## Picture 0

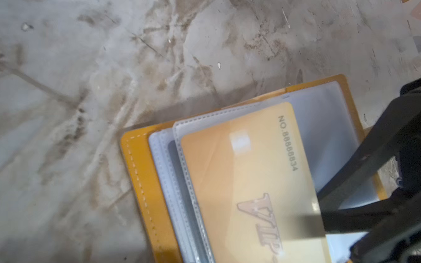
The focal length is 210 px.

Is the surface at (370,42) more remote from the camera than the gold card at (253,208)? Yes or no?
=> Yes
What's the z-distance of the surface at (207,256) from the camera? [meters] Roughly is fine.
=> 0.09 m
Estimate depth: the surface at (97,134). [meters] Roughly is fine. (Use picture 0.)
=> 0.09 m
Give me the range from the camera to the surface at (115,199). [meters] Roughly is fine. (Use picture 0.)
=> 0.09 m
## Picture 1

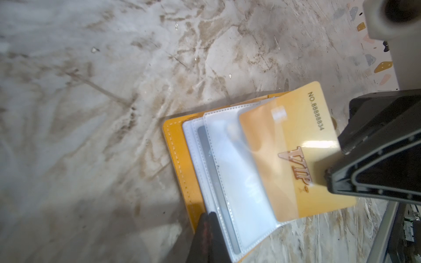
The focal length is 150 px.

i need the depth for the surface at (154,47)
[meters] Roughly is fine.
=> 0.11 m
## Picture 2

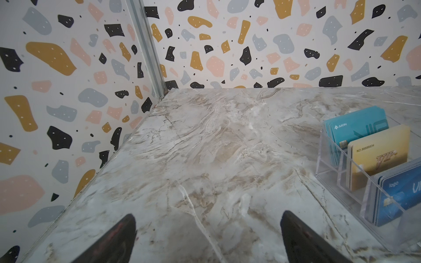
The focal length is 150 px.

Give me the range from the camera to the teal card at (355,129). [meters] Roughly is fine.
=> 0.19 m
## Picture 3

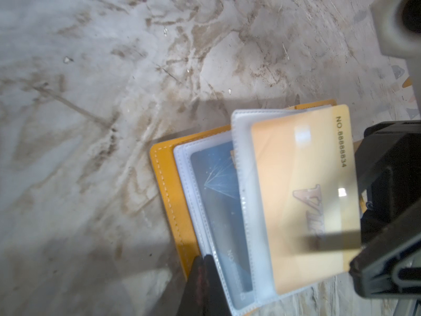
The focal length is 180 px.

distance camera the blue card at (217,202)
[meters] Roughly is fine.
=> 0.10 m
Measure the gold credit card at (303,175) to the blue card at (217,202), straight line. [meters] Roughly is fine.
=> 0.04 m
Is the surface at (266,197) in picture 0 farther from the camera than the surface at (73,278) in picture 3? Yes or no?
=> Yes
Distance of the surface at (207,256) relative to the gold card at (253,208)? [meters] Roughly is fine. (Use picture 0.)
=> 0.03 m
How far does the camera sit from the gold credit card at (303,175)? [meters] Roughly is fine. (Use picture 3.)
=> 0.09 m
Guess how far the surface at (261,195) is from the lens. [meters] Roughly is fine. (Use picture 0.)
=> 0.10 m
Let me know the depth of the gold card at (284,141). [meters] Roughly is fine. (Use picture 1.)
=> 0.10 m
